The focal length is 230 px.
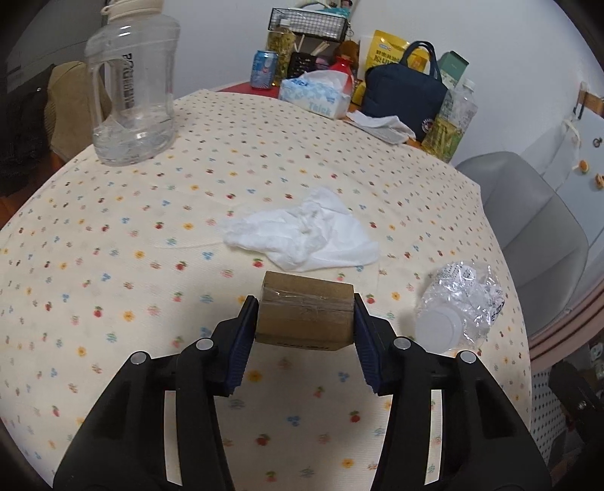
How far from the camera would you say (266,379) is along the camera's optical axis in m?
0.12

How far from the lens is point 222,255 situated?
16.4cm

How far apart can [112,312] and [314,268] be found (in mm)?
150

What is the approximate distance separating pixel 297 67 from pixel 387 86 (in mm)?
321

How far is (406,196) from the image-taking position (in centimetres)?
29.0

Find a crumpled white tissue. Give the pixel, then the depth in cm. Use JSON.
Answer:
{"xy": [305, 236], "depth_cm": 16.4}

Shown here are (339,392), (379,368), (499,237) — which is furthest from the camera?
(499,237)

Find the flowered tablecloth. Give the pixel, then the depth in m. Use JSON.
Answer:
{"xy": [151, 264], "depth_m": 0.142}

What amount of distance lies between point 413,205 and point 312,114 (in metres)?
0.29

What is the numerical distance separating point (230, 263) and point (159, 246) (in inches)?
2.33

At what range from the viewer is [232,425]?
92 mm

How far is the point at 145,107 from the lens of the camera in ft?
0.62

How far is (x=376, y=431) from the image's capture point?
0.336 feet

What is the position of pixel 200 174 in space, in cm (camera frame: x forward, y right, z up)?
(22.0, -10.6, 7.0)

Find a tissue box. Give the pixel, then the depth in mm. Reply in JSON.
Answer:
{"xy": [315, 94], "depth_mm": 402}

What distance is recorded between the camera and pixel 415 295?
7.08 inches

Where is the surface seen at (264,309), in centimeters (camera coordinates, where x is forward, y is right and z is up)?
(9.9, -1.6, -3.0)

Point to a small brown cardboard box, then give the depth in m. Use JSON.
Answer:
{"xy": [305, 315], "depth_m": 0.101}

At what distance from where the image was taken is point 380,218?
0.24 meters

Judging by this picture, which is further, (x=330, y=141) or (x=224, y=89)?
(x=224, y=89)

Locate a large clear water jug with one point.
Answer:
(132, 83)

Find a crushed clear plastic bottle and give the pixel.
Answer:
(458, 306)

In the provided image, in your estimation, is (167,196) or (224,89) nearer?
(167,196)
